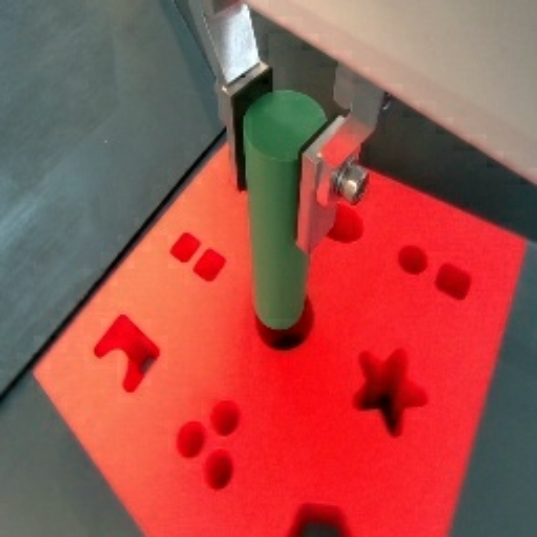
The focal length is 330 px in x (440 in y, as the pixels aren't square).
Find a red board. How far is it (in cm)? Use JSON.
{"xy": [368, 426], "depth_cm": 16.3}
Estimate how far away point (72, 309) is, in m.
0.279
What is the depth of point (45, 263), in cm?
27.8
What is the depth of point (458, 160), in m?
0.264
